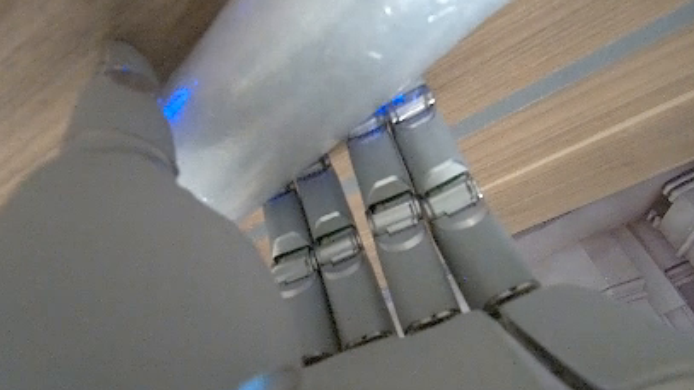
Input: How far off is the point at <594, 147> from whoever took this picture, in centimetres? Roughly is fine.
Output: The point at <594, 147> sits about 21 cm away.
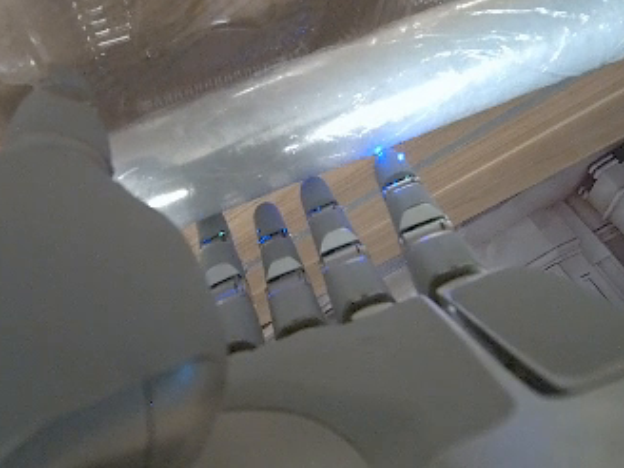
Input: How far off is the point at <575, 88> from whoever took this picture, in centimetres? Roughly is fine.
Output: The point at <575, 88> sits about 42 cm away.
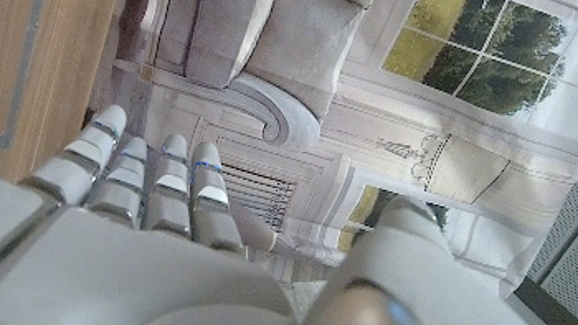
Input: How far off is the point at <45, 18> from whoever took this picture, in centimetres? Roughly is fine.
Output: The point at <45, 18> sits about 35 cm away.
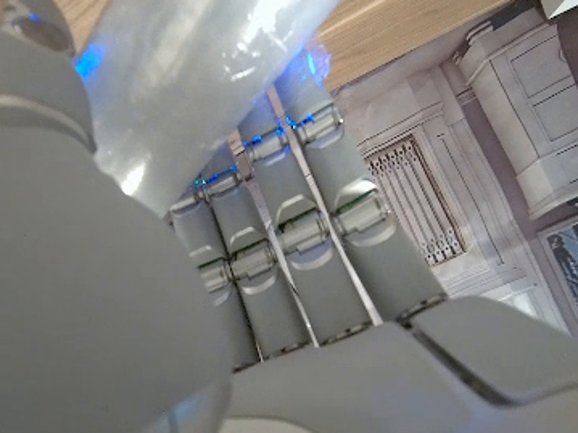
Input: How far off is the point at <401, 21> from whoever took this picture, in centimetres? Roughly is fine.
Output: The point at <401, 21> sits about 50 cm away.
